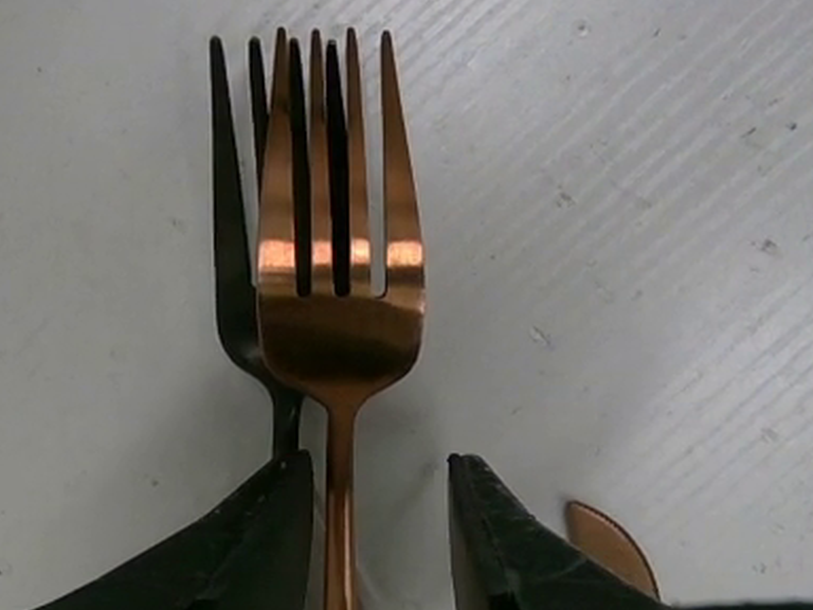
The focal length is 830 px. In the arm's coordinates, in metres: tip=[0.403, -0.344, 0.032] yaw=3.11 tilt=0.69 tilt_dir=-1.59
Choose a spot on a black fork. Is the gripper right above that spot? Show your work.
Black fork: at (238, 310)
Spot straight below the gripper: (376, 453)
Offset right in the image ~ -0.025 m
Offset up in the image ~ 0.028 m
Image right, in the arm's axes = (cos(yaw), sin(yaw)) = (cos(3.11), sin(3.11)) = (-1.000, 0.032)
Image up, in the arm's axes = (-sin(yaw), cos(yaw)) = (-0.032, -1.000)
Move = offset right * image right + offset up * image up = -0.025 * (-1.000, 0.032) + 0.028 * (-0.032, -1.000) = (0.024, -0.029) m
Goal = tip + move = (0.403, -0.344) + (0.024, -0.029) = (0.427, -0.373) m
Length of the move = sqrt(0.024**2 + (-0.029)**2) = 0.038 m
Lined up (within 0.02 m)? 0.038 >= 0.02, so no
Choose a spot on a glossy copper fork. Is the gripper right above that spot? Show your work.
Glossy copper fork: at (337, 337)
Spot straight below the gripper: (376, 453)
Offset right in the image ~ -0.005 m
Offset up in the image ~ 0.026 m
Image right, in the arm's axes = (cos(yaw), sin(yaw)) = (cos(3.11), sin(3.11)) = (-1.000, 0.032)
Image up, in the arm's axes = (-sin(yaw), cos(yaw)) = (-0.032, -1.000)
Move = offset right * image right + offset up * image up = -0.005 * (-1.000, 0.032) + 0.026 * (-0.032, -1.000) = (0.004, -0.026) m
Goal = tip + move = (0.403, -0.344) + (0.004, -0.026) = (0.407, -0.370) m
Length of the move = sqrt(0.004**2 + (-0.026)**2) = 0.026 m
Lined up (within 0.02 m)? 0.026 >= 0.02, so no
